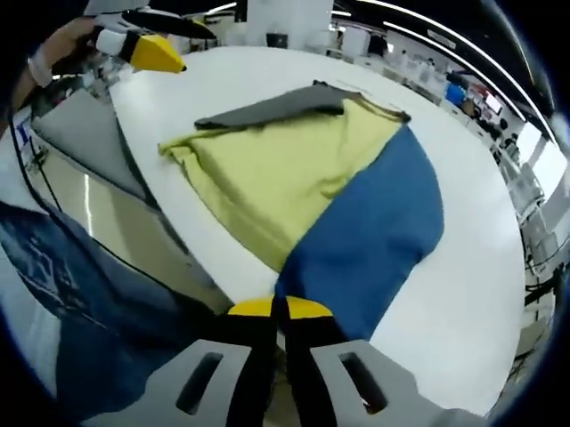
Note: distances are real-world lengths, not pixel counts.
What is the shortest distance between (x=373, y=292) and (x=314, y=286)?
0.161 ft

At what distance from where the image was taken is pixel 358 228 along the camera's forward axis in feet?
0.448

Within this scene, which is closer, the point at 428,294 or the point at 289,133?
the point at 428,294

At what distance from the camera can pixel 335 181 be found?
182mm

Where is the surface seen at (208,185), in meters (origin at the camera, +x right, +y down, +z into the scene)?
(-0.070, -0.028, 0.172)

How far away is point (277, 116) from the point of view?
0.234 m

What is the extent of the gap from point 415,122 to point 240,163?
0.465m

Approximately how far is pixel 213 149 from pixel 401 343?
256 millimetres

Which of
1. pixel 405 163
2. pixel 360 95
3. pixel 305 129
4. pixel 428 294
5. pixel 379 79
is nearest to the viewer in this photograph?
pixel 428 294

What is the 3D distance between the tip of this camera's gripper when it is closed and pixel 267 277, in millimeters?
23

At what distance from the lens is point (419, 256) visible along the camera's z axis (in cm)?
13.7

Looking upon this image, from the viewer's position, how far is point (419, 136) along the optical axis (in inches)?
12.01

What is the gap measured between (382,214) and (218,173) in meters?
0.154

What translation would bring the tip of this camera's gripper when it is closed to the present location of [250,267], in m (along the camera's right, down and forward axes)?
(-0.034, -0.016, 0.008)

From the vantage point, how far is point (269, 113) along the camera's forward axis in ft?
0.795

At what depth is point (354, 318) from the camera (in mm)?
110

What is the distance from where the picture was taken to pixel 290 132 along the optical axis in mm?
233

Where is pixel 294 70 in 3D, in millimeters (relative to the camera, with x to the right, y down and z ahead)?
(44, -482, 500)

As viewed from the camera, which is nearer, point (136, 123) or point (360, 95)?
point (136, 123)

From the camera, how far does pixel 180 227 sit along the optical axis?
0.491 ft

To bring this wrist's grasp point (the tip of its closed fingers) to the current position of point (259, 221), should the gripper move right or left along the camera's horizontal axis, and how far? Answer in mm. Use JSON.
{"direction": "left", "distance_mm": 28}

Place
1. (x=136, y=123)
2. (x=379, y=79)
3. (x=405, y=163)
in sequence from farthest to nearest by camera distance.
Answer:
1. (x=379, y=79)
2. (x=136, y=123)
3. (x=405, y=163)

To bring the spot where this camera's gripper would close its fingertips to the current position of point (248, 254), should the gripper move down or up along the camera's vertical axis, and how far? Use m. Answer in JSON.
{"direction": "up", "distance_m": 0.024}

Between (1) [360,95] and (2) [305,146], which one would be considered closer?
(2) [305,146]

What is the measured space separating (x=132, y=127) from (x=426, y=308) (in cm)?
52.7

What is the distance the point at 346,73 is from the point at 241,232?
776mm

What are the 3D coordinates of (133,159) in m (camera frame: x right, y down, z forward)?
(-0.224, -0.082, 0.212)
